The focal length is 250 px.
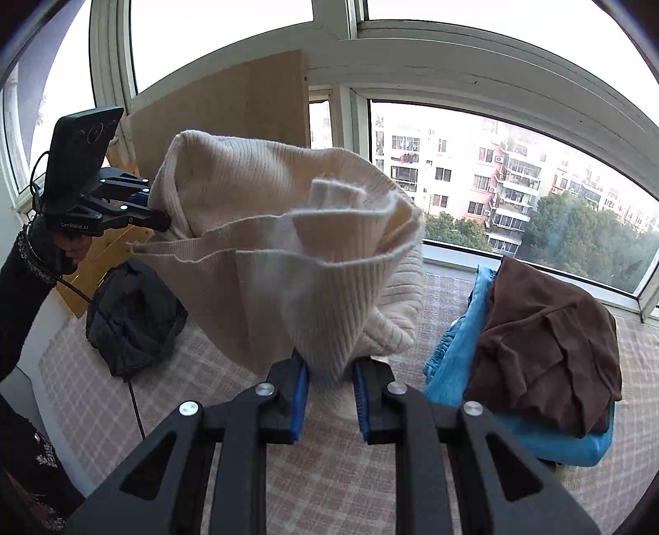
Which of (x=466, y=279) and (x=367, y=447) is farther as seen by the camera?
(x=466, y=279)

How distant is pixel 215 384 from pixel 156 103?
24.67 inches

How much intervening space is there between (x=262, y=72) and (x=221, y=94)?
0.325 ft

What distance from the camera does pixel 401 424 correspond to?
6.4 cm

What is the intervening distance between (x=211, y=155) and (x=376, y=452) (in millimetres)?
349

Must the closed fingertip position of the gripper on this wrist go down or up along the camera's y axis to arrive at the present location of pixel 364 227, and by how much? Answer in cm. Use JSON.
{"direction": "up", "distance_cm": 5.3}

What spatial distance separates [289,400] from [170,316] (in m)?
0.42

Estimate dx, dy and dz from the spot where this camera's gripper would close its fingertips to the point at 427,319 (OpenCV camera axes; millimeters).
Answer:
(158, 40, 263)

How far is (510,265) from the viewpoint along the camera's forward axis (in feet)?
0.88

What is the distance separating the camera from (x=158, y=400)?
29.8cm

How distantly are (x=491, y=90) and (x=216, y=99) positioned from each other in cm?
49.2

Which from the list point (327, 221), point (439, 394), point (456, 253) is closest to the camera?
point (327, 221)

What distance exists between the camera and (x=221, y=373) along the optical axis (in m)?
0.34

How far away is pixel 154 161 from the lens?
49.2 cm

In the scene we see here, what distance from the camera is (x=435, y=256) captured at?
50.3 centimetres

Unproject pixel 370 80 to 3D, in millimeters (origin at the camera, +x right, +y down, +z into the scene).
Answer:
(66, -321, 328)

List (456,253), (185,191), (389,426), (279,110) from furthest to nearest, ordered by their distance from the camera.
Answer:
1. (456,253)
2. (279,110)
3. (185,191)
4. (389,426)

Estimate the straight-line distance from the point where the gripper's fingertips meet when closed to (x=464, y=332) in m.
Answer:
0.19

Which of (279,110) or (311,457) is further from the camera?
(279,110)

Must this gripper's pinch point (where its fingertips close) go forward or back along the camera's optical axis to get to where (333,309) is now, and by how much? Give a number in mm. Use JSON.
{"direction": "back", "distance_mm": 41}

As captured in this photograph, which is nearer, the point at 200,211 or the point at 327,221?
the point at 327,221

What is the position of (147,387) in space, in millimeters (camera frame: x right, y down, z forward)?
(-310, 192, 312)

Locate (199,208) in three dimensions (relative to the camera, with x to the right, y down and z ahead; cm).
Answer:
(-9.8, -4.9, 16.8)

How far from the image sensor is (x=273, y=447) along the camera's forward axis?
260mm

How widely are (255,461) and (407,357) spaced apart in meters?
0.33

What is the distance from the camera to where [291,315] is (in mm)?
101

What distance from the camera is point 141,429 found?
0.26m
